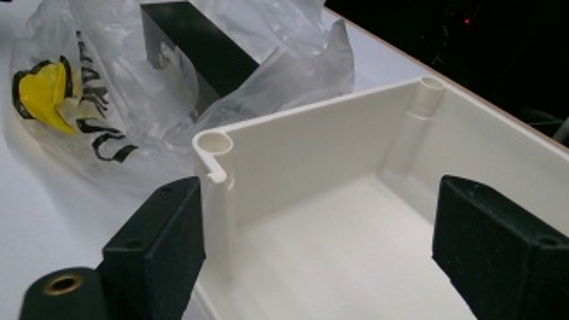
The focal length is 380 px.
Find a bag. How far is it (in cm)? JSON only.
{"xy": [102, 108], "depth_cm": 28.3}
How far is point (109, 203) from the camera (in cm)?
24.3
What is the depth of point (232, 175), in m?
0.193
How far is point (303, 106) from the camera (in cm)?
21.7
